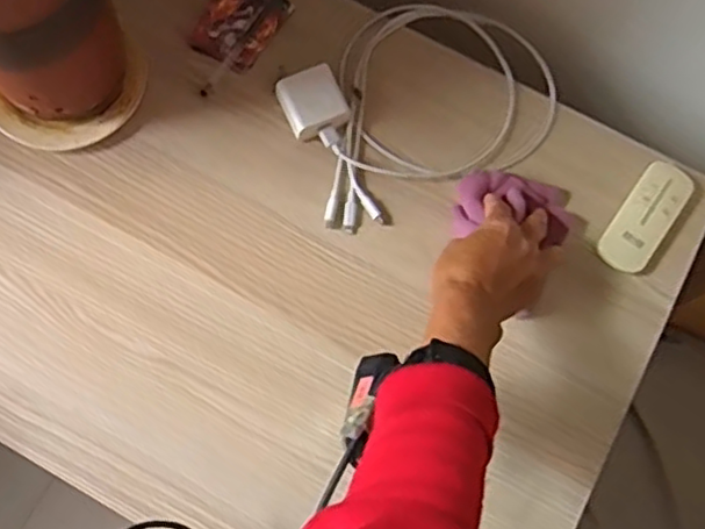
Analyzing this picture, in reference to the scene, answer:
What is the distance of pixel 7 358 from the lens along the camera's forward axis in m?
0.59

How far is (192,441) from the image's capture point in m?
0.59

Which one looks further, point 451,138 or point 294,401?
point 451,138

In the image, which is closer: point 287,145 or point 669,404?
point 287,145

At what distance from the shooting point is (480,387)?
44.8 cm

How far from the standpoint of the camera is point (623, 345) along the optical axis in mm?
649

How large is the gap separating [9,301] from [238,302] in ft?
0.63

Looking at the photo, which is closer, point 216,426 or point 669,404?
point 216,426

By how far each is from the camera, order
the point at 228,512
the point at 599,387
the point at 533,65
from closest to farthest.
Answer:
the point at 228,512
the point at 599,387
the point at 533,65

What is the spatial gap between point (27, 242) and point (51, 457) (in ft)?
0.59

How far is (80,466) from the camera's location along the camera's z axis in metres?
0.56

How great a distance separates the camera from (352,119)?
66.7cm

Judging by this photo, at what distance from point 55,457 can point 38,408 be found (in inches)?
1.69

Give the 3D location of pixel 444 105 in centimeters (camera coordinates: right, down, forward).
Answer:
(8.0, -14.2, 68.9)

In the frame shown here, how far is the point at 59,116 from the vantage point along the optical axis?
1.984ft

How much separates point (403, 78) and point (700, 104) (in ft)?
0.90

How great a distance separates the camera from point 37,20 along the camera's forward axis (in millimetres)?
471

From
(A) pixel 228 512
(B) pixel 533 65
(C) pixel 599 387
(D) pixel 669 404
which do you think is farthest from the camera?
(D) pixel 669 404

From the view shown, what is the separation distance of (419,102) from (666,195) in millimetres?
224

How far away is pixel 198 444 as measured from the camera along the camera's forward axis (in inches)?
23.09

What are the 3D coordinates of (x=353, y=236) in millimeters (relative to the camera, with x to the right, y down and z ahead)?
(-1, -24, 648)

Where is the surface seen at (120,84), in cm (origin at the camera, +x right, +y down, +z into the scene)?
(-20.5, -15.9, 64.0)

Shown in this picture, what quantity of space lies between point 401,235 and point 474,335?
17.1cm
